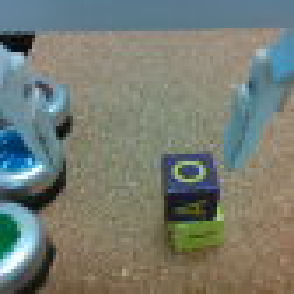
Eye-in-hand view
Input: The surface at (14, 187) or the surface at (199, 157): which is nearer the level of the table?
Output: the surface at (14, 187)
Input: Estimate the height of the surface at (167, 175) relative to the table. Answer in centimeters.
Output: 6.7 centimetres
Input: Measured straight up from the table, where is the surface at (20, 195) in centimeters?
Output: 2.2 centimetres
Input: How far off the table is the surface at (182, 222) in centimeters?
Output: 3.4 centimetres
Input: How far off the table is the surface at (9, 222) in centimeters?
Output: 3.9 centimetres
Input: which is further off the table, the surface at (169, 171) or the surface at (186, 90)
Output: the surface at (169, 171)
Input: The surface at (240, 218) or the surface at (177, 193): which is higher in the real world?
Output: the surface at (177, 193)
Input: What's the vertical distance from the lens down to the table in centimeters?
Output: 25.2 centimetres
